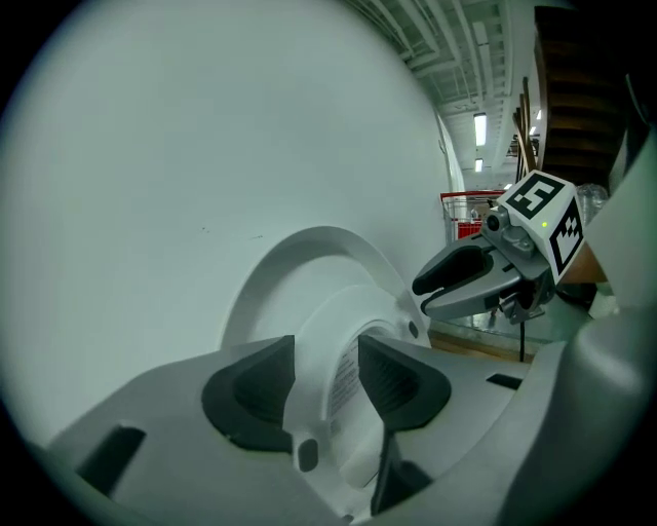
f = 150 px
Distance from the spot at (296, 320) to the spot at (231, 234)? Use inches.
4.9
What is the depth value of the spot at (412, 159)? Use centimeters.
56.2
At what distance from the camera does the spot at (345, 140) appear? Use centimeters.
28.7
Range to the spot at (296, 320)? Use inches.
7.1
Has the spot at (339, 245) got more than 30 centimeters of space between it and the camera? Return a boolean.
False
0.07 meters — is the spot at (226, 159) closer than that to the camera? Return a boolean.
False
